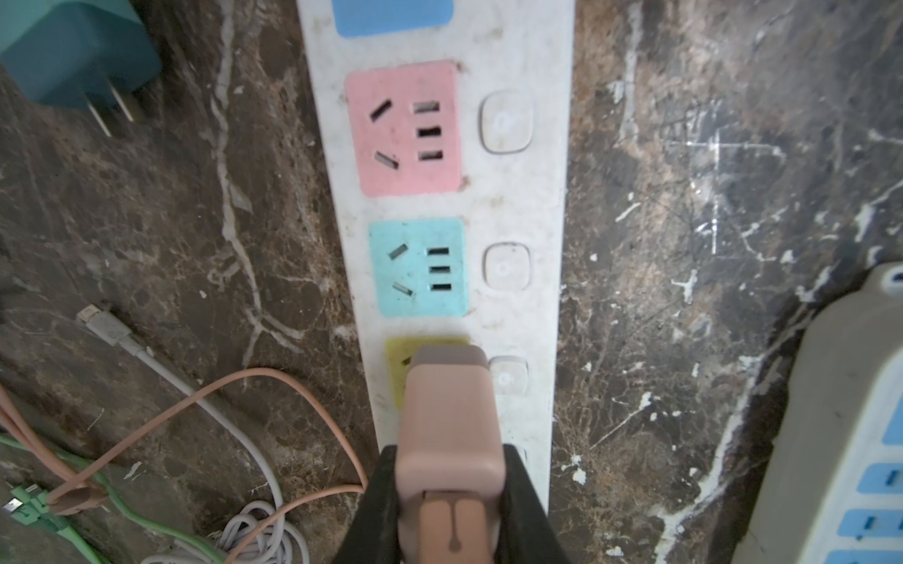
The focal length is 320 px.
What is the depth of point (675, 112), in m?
0.11
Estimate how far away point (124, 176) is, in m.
0.14
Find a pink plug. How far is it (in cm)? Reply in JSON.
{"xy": [449, 419], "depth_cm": 7.9}
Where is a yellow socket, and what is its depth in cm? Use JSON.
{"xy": [396, 363], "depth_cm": 12.7}
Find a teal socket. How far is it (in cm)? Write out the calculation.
Position in the image: (416, 266)
Opposite edges: (416, 219), (420, 317)
Size in pixels = sqrt((420 - 416)^2 + (317 - 219)^2) = 98 px
Actual size: about 3.4 cm
Depth = focal length * actual size / size in pixels = 320 * 3.4 / 98 = 11.1 cm
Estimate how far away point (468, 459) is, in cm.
7.0
